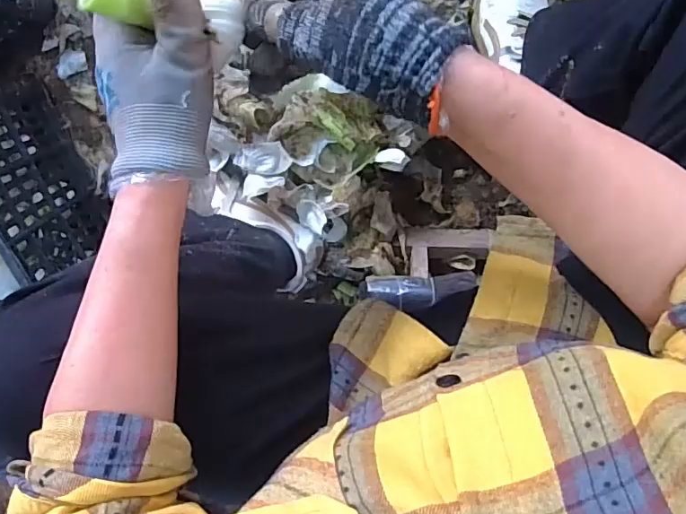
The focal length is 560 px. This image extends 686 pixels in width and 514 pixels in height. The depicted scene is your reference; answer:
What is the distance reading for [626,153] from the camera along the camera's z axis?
0.777 feet

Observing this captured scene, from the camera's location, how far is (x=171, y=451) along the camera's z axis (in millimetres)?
280

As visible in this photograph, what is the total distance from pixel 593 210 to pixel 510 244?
13.5cm

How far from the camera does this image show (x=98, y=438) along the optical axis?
10.00 inches

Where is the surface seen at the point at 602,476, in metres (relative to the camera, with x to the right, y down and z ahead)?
(0.105, 0.088, 0.191)

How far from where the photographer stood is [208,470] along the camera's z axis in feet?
1.091

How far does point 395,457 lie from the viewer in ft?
0.794

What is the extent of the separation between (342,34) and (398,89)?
0.120 ft

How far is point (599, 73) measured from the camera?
1.296 feet

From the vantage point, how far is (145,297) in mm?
279

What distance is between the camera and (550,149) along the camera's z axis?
24.1 cm

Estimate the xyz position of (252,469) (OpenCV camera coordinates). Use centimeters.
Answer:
(-5.7, 14.2, 34.5)

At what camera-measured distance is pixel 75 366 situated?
26.8cm

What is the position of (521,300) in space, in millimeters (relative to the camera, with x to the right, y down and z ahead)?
(115, 29, 343)
